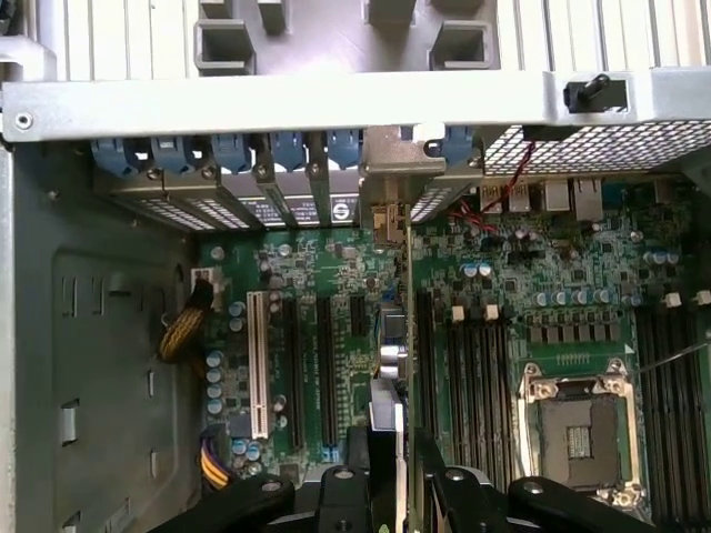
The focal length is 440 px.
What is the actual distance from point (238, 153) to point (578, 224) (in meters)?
0.226

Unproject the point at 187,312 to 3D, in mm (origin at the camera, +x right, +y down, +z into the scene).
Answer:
(-79, 19, 205)

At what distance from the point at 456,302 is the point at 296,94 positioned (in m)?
0.184

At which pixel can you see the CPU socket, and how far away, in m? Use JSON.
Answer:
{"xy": [577, 428], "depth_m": 0.274}

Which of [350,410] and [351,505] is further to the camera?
[350,410]

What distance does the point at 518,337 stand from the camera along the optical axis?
0.276m

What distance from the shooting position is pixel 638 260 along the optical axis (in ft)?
0.932

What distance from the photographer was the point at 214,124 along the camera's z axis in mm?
123

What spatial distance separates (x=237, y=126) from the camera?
12.4 cm

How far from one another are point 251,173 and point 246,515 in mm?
121

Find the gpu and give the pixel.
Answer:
[406, 333]

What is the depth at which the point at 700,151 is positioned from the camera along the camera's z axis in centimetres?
21.9

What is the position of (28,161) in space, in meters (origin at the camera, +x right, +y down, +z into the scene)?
(-0.099, -0.033, 0.131)

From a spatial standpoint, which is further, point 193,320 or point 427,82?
point 193,320

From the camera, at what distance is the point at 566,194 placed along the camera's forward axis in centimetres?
25.4

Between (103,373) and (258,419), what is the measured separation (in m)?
0.106

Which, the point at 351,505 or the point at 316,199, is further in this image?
the point at 316,199

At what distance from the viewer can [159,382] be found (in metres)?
0.220

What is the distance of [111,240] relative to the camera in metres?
0.178
